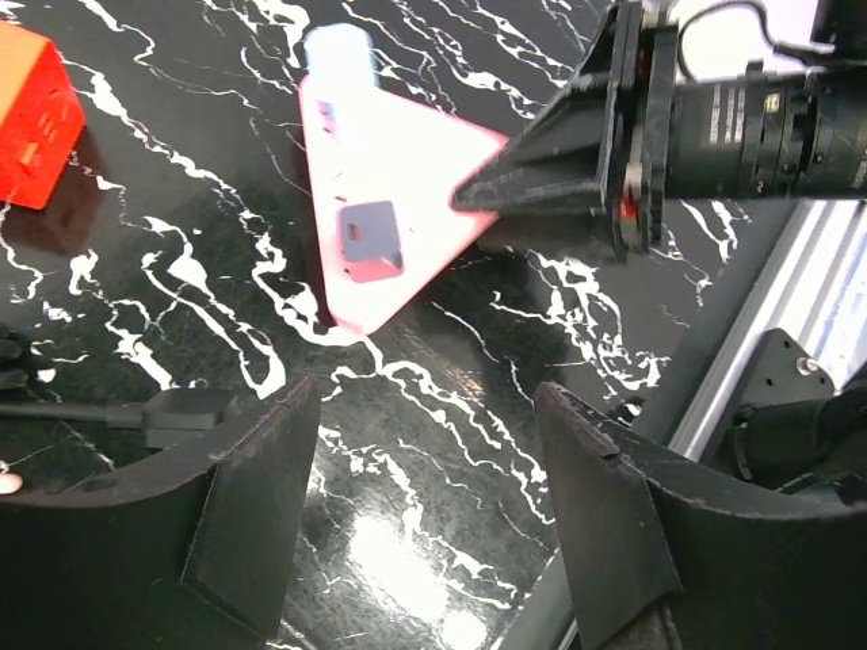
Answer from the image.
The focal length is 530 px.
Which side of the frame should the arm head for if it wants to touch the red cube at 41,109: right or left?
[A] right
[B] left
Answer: [B]
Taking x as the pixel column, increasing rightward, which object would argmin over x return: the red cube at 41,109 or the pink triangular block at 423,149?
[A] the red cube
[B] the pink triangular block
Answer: [A]
